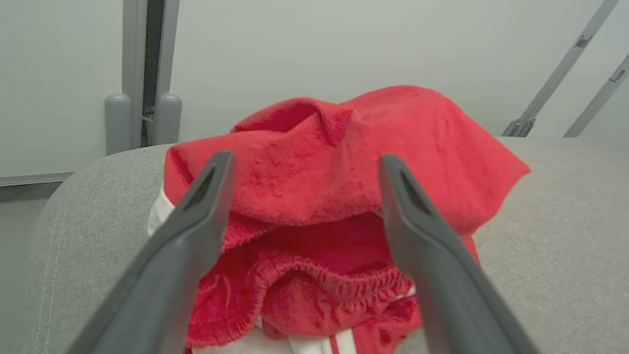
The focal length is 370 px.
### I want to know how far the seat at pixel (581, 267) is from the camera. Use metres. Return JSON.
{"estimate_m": 0.351}

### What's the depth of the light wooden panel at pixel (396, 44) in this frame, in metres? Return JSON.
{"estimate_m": null}

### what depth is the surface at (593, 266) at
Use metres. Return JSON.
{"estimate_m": 0.356}

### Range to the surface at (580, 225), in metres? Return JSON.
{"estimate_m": 0.406}

